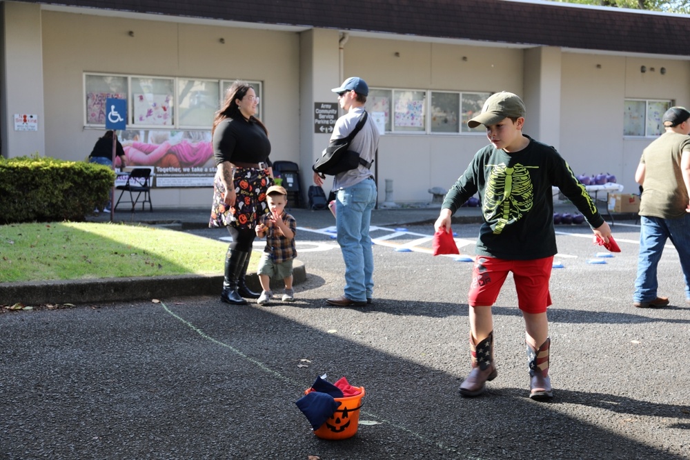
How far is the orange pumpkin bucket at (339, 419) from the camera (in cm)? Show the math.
Endpoints: (363, 387), (328, 440)
Physical span ~ 31.3 cm
Apparent span = sqrt((363 - 328)**2 + (440 - 387)**2) = 64 px
Focal length ~ 810 px
Distance = focal length * physical span / apparent span = 810 * 31.3 / 64 = 396.1 cm
